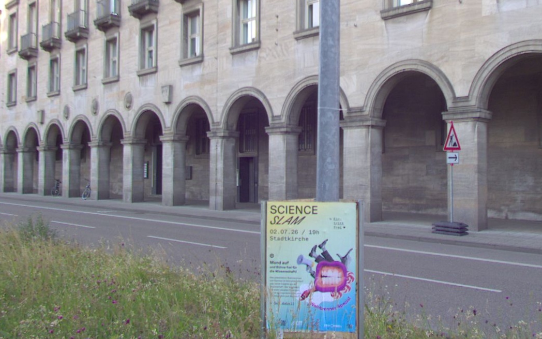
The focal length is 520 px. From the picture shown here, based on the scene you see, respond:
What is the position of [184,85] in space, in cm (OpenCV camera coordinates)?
(-393, -375, 2376)

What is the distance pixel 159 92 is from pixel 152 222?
28.1ft

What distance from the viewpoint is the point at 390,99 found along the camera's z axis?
65.3 feet

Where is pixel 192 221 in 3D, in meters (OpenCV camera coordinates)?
(-2.92, 1.87, 19.48)

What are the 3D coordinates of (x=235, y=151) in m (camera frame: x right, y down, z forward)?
(-1.51, -0.77, 22.31)

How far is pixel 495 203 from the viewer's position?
17087 mm

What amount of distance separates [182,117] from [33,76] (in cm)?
1821

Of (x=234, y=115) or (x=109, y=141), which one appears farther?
(x=109, y=141)

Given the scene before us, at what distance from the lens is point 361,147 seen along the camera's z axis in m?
16.9

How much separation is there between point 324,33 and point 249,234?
11487 millimetres

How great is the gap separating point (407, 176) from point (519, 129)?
446 cm

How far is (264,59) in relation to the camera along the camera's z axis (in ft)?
65.8

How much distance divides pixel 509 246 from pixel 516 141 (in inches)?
239

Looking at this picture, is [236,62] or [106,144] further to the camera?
[106,144]

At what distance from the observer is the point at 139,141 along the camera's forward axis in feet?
89.8

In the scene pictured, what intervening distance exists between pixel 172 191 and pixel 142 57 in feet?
23.4

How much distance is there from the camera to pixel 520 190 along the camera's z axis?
1650 cm

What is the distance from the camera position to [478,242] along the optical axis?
487 inches

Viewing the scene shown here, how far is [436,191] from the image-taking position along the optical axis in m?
18.6

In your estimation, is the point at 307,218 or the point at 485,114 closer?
the point at 485,114

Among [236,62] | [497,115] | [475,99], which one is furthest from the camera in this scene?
[236,62]

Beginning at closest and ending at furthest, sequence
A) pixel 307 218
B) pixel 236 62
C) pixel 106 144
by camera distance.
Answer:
1. pixel 307 218
2. pixel 236 62
3. pixel 106 144

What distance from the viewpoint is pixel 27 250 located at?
29.1 feet
